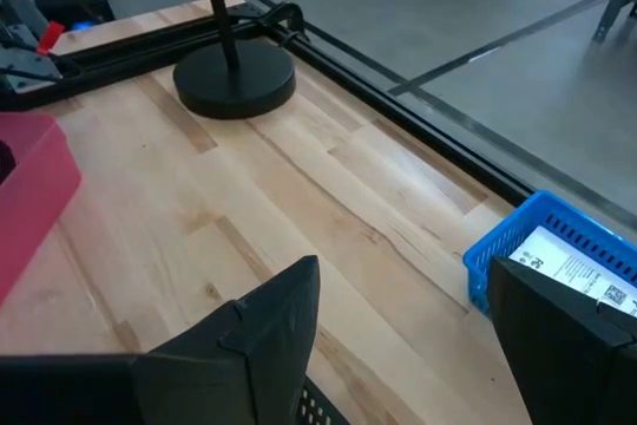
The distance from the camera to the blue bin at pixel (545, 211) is 34.0 centimeters.
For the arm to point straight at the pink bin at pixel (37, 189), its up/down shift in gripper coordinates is 4.4 centimeters down.
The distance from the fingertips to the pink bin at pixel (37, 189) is 38.1 centimeters.
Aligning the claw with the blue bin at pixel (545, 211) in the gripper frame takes 14.1 centimeters to the right and 6.5 centimeters down.
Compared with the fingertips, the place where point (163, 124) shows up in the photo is higher.
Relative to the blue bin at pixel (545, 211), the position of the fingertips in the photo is lower.
